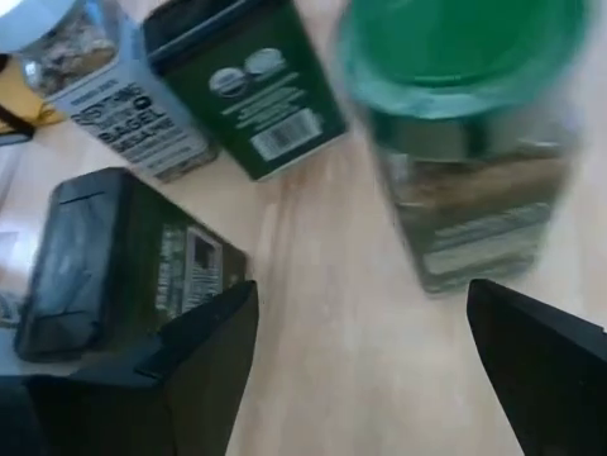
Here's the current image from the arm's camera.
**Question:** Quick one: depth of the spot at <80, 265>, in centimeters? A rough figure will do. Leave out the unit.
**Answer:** 12

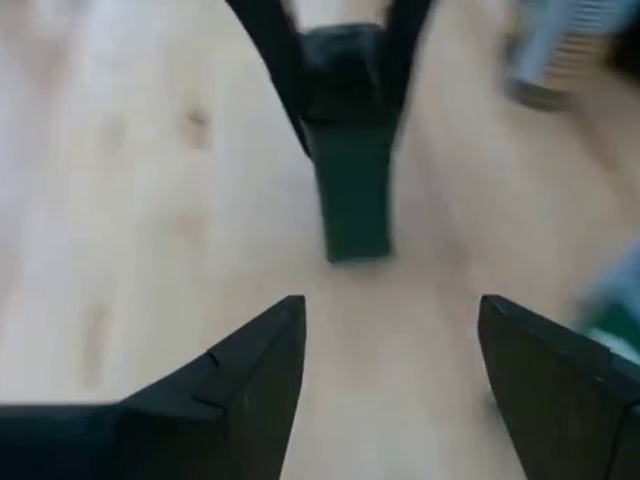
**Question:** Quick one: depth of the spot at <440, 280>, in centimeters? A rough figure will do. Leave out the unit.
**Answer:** 21

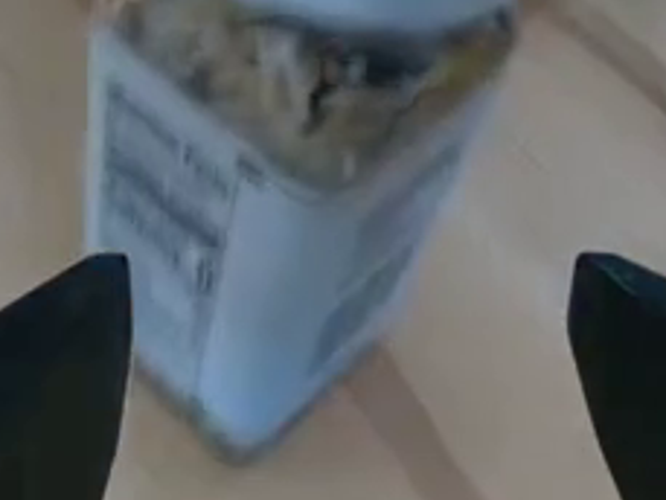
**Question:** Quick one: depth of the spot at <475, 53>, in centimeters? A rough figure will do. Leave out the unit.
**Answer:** 10

